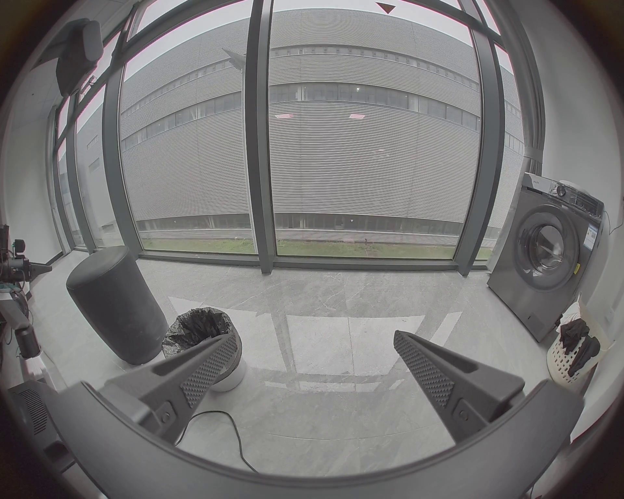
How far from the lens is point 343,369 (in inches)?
14.44

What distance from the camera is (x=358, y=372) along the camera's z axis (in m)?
0.368

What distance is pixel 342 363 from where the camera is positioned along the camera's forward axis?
0.365 meters

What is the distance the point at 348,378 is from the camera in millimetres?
367

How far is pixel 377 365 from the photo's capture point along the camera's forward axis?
378mm

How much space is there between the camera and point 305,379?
0.360 meters

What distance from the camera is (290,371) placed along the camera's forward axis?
36.4 cm
